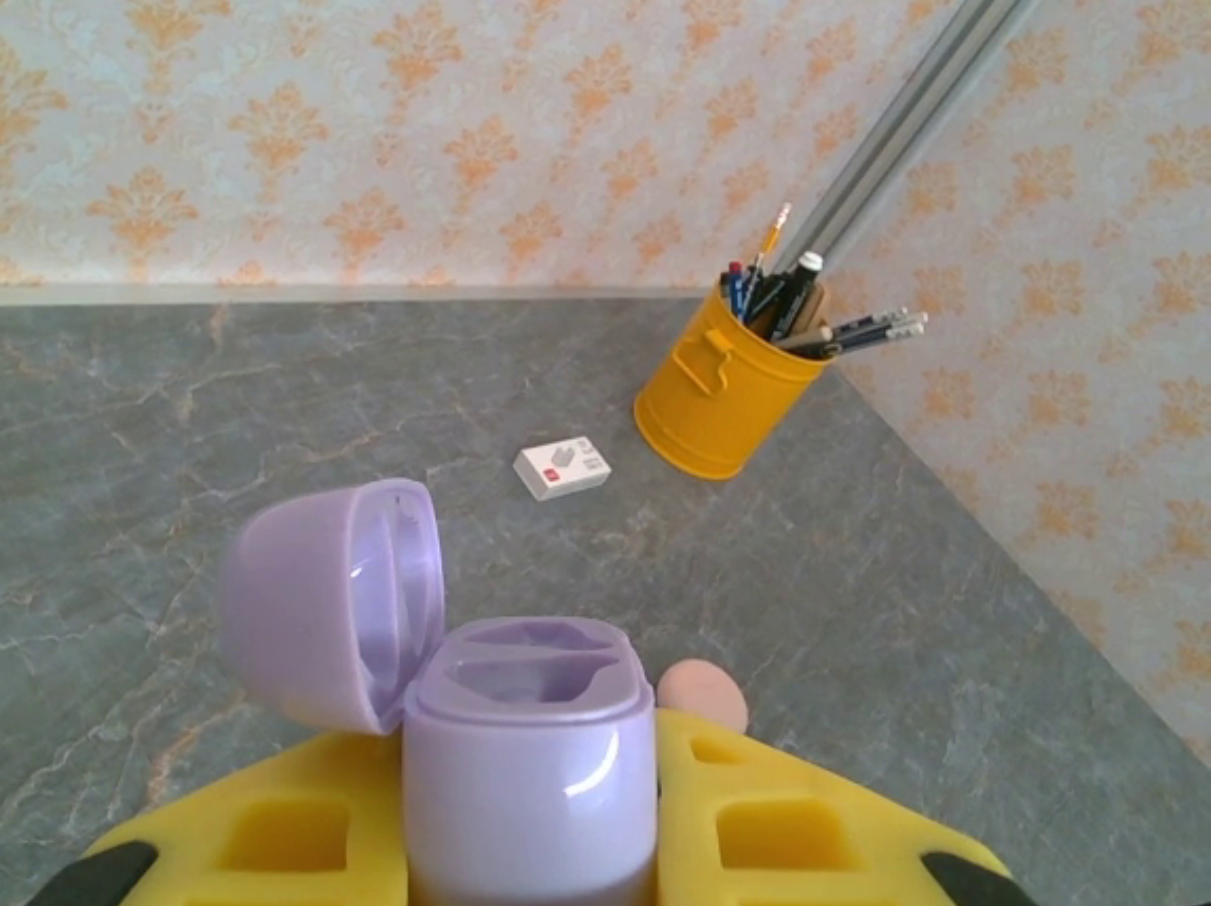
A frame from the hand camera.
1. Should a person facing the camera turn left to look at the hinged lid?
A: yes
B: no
B
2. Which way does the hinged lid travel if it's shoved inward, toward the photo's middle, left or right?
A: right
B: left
A
